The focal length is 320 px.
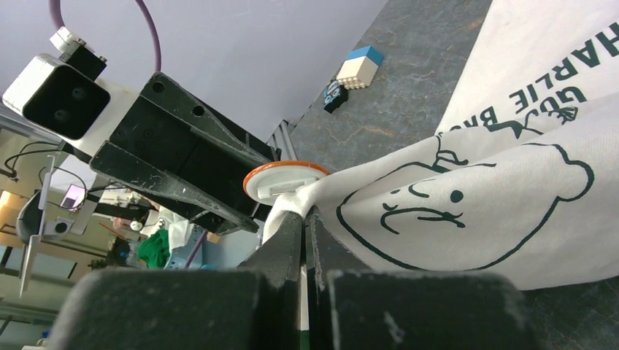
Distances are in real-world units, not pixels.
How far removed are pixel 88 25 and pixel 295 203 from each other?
66.8 centimetres

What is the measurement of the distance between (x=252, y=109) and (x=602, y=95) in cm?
63.4

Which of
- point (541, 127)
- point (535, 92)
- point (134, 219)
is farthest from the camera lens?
point (134, 219)

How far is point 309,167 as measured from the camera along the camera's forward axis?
15.0 centimetres

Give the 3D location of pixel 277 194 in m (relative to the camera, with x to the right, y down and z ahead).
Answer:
(-0.015, 0.009, 0.153)

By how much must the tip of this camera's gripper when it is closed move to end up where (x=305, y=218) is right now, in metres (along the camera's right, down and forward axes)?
(0.001, 0.000, -0.022)

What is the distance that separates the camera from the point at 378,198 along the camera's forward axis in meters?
0.160

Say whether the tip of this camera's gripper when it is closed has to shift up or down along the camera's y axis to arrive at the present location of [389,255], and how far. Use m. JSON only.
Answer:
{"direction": "down", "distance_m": 0.025}

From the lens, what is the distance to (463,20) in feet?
1.344

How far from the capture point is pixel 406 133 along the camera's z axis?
407mm

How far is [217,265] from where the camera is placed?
2.391 feet

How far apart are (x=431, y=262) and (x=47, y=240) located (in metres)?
0.947

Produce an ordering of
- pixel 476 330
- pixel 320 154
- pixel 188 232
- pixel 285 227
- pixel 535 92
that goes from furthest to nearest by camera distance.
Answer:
pixel 188 232 → pixel 320 154 → pixel 535 92 → pixel 285 227 → pixel 476 330

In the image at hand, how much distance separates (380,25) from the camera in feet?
1.930

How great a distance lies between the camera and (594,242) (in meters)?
0.173

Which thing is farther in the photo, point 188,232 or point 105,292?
point 188,232

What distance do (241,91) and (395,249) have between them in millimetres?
631

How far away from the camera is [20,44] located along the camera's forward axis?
0.576 meters

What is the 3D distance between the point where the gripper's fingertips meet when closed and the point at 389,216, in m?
0.044

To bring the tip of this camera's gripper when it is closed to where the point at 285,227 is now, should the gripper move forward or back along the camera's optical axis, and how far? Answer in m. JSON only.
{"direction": "back", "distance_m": 0.038}

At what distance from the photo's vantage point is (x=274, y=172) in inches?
5.83

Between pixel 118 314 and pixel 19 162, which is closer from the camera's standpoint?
pixel 118 314

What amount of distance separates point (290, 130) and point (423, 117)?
0.393m

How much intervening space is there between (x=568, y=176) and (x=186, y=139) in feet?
0.759

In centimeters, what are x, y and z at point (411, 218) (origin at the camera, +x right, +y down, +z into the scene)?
(5.3, 2.2, 16.1)

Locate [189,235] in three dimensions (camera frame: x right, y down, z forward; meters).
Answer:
(-0.300, 0.149, 0.796)

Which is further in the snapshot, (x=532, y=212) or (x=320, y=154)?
(x=320, y=154)
